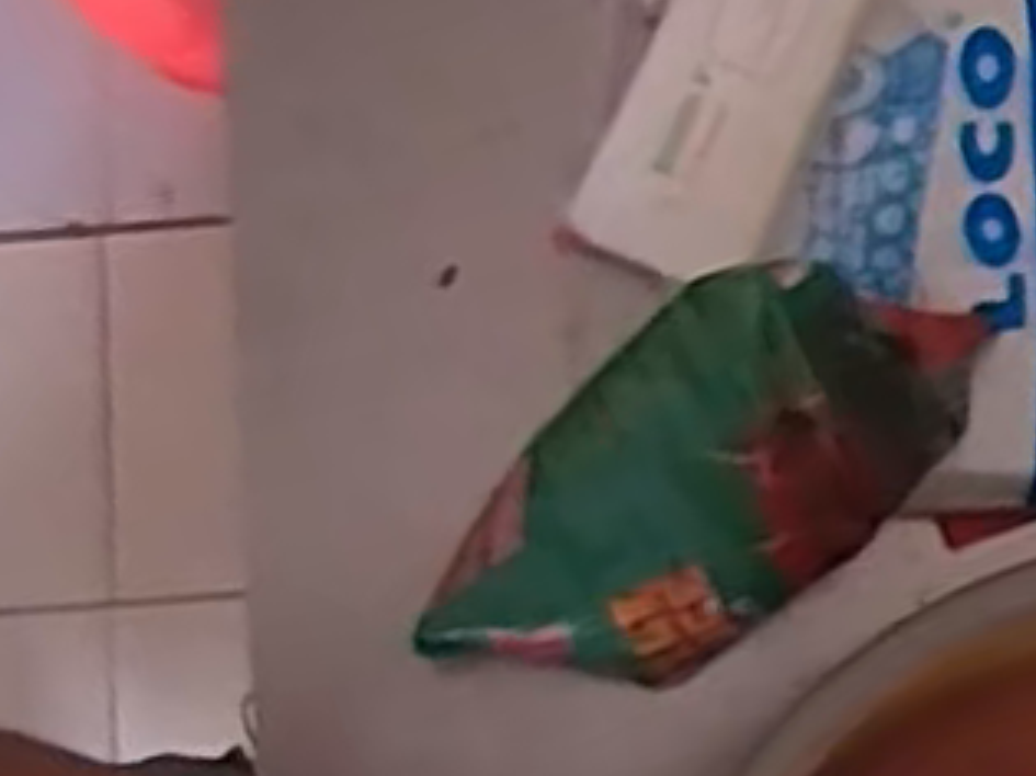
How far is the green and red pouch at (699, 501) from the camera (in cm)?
71.1
